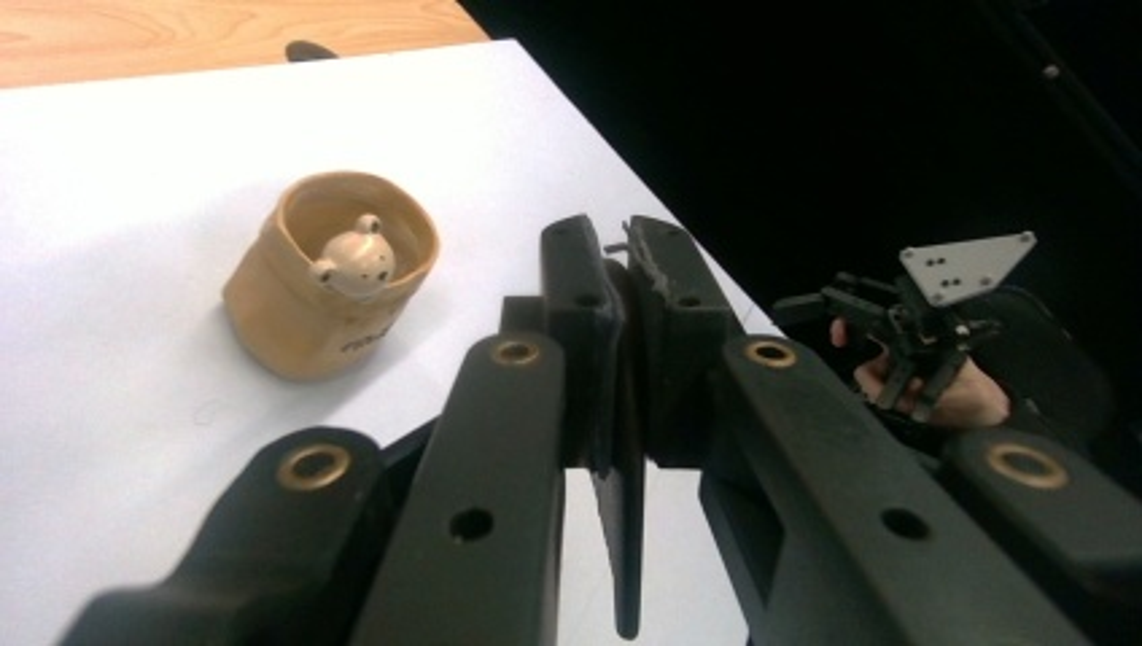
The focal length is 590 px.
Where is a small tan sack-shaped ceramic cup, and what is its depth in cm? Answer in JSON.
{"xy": [335, 265], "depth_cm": 22.7}
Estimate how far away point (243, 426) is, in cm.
26.6
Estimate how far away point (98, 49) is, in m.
0.345
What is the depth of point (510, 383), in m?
0.076
